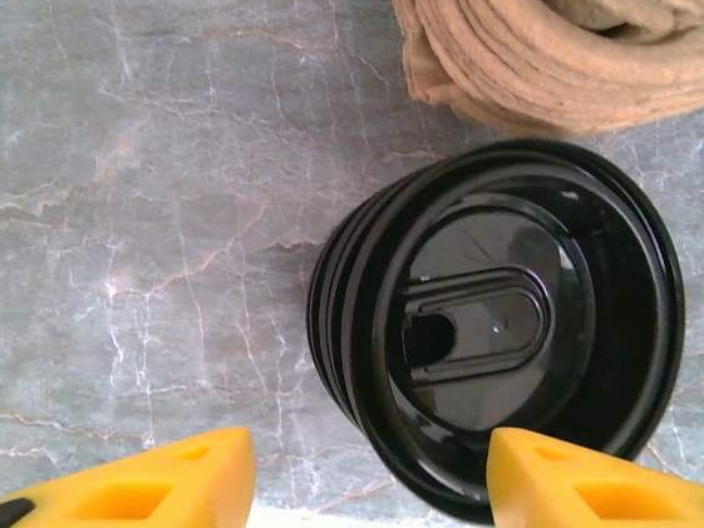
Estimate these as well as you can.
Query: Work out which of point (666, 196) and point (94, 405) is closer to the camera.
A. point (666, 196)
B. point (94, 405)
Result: B. point (94, 405)
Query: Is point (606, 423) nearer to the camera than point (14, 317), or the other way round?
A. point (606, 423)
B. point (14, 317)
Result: A. point (606, 423)
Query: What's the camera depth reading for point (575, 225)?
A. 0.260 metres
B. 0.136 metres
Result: B. 0.136 metres
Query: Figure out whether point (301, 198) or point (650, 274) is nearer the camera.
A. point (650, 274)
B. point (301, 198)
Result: A. point (650, 274)
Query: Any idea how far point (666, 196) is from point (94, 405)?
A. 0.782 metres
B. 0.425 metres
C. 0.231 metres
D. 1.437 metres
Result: C. 0.231 metres
